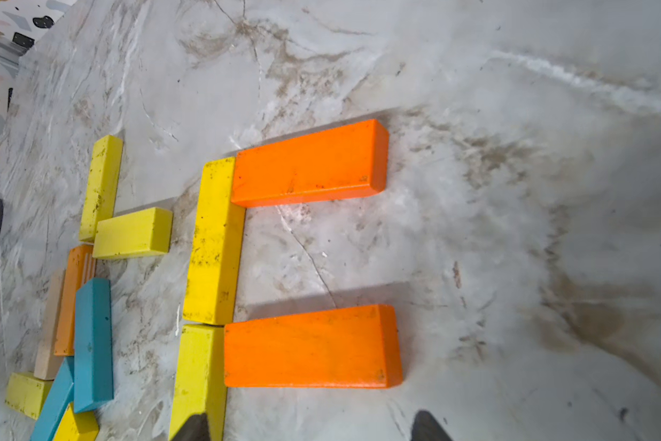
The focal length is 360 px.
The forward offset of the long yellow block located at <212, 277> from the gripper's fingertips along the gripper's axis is 10.4 centimetres.
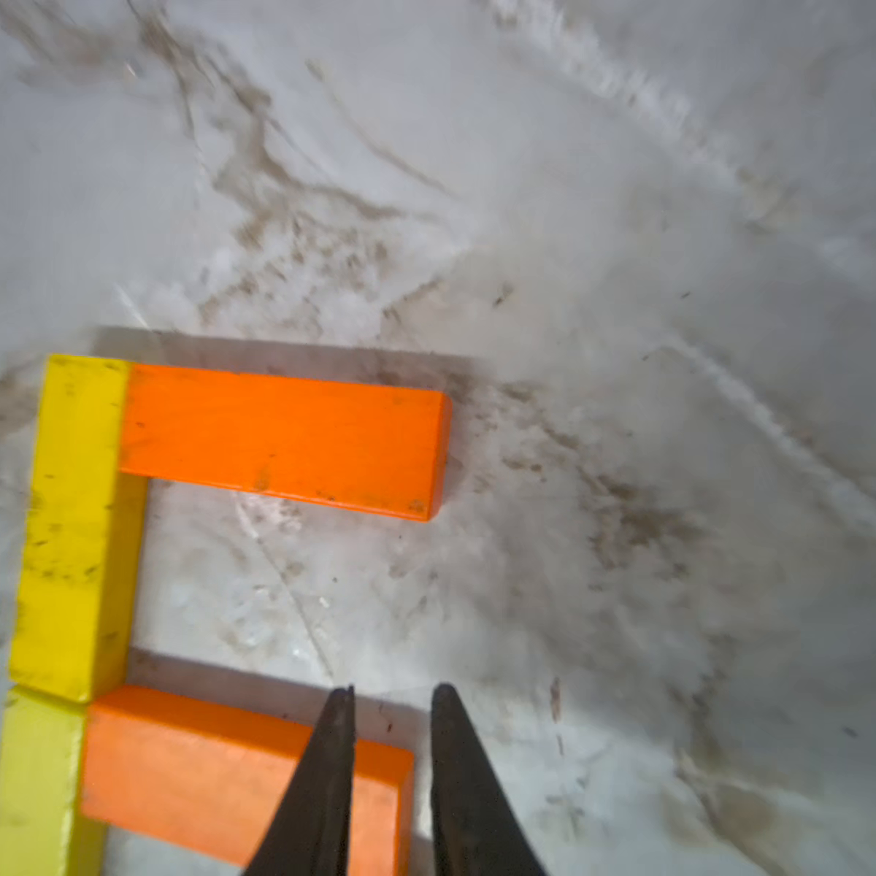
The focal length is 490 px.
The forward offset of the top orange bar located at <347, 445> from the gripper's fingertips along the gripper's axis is 4.3 centimetres.
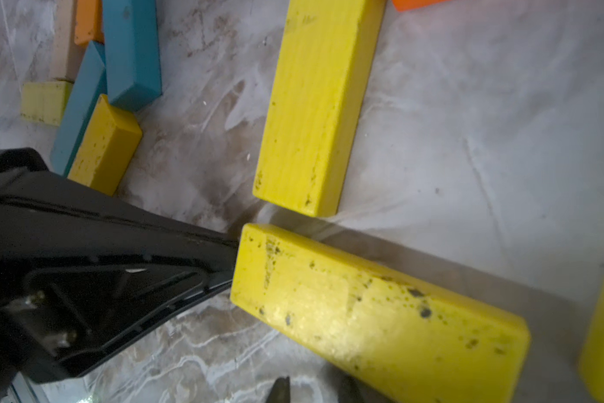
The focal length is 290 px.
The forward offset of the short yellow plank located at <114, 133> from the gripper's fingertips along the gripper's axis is 10.1 centimetres.
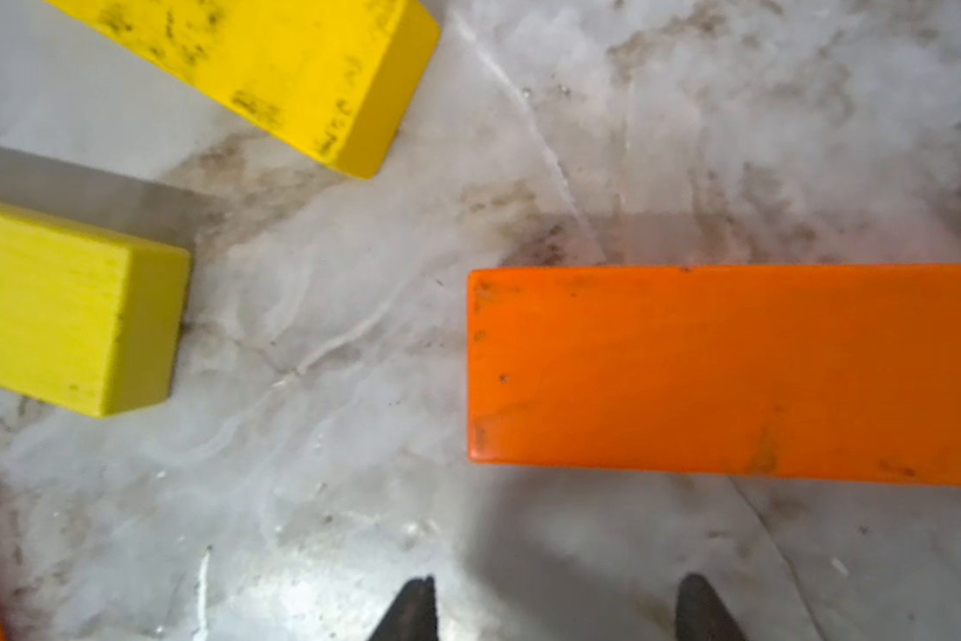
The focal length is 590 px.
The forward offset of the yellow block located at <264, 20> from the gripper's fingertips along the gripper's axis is 4.5 centimetres.
